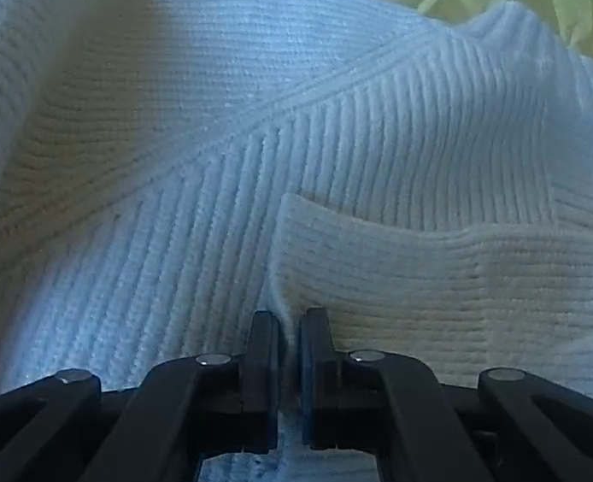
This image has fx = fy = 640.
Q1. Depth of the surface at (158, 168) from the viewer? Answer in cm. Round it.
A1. 18 cm

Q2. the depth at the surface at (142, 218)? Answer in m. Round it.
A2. 0.17 m

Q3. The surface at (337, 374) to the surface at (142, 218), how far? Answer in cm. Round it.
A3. 8 cm

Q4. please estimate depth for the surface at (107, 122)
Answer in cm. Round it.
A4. 18 cm

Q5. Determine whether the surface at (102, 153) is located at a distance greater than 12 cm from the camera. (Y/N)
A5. Y

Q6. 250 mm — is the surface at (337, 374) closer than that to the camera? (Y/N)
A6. Y

